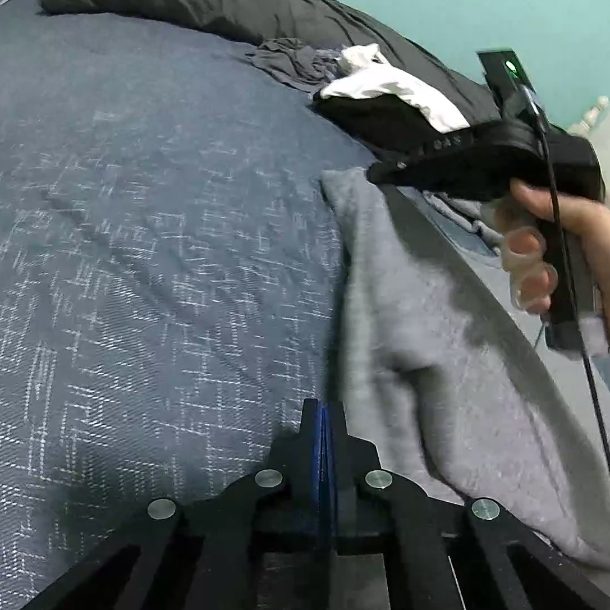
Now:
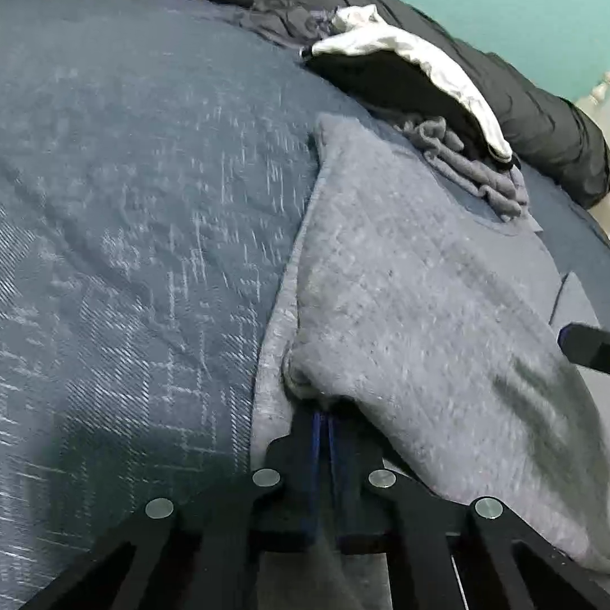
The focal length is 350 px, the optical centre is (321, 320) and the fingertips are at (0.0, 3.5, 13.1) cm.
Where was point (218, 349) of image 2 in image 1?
[271, 371]
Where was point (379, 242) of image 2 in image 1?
[390, 284]
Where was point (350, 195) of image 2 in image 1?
[365, 243]
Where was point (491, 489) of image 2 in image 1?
[492, 493]
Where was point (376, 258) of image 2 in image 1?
[388, 297]
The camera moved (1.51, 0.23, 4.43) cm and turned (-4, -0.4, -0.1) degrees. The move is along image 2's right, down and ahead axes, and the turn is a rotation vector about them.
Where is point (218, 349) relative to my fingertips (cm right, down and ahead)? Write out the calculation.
Same point in image 1: (271, 371)
Lens distortion: small
Corrected for the turn = (271, 371) rotated by (4, 0.4, 0.1) degrees = (274, 346)
Shift in x = 274 − 218 = 56 px
Pixels from centre = 274 − 321 = -47 px
Depth = (focal length × move right − pixels from centre × move ahead) / shift = (350 × 1.51 − (-47) × 4.43) / 56 = (528.5 − (-208.21)) / 56 = 736.71 / 56 = 13.2 cm
Right of the camera = (x − centre x) × depth / focal length = (218 − 321) × 13.2 / 350 = -3.9 cm
Down from the camera = (y − centre y) × depth / focal length = (349 − 320) × 13.2 / 350 = 1.1 cm
Offset = (right, down, depth) − fingertips = (-3.9, 1.1, 13.2) − (0.0, 3.5, 13.1) = (-3.9, -2.4, 0.1) cm
Between the fingers? no
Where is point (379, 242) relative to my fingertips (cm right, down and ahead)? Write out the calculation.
Same point in image 1: (390, 284)
Lens distortion: too large to triangulate
Depth ≈ 17.4 cm
Right of the camera = (x − centre x) × depth / focal length = (379 − 321) × 17.4 / 350 = 2.9 cm
Down from the camera = (y − centre y) × depth / focal length = (242 − 320) × 17.4 / 350 = -3.9 cm
Offset = (right, down, depth) − fingertips = (2.9, -3.9, 17.4) − (0.0, 3.5, 13.1) = (2.9, -7.4, 4.3) cm
Between the fingers? no
